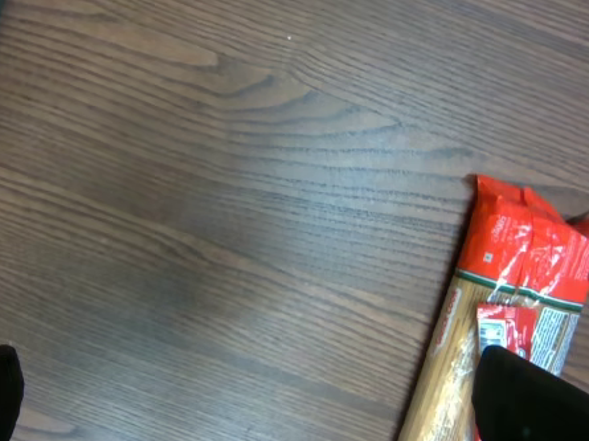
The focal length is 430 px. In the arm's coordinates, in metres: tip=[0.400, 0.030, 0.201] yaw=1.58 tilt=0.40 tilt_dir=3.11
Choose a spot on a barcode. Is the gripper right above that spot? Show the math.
Barcode: pixel (491, 327)
Spot straight below the gripper: (235, 249)
Gap right in the picture ≈ 0.163 m
Gap up in the picture ≈ -0.044 m
Picture right, in the arm's axes = (cos(yaw), sin(yaw)) = (cos(1.58), sin(1.58)) = (-0.009, 1.000)
Picture up, in the arm's axes = (-sin(yaw), cos(yaw)) = (-1.000, -0.009)
Move = gap right × picture right + gap up × picture up = 0.163 × (-0.009, 1.000) + (-0.044) × (-1.000, -0.009) = (0.043, 0.163) m
New position = tip + move = (0.400, 0.030) + (0.043, 0.163) = (0.443, 0.193) m
Length of the move = √(0.043² + 0.163²) = 0.169 m
Lined up (within 0.02 m)? 0.169 ≥ 0.02, so no
